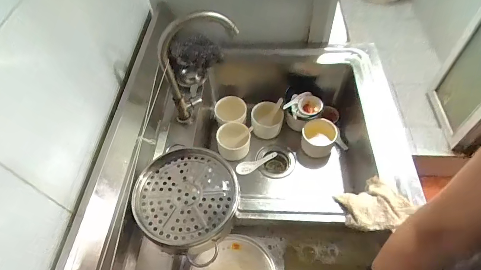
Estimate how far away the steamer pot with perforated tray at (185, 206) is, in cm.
56.0
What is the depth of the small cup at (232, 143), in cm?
84.1
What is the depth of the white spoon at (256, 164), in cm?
83.3
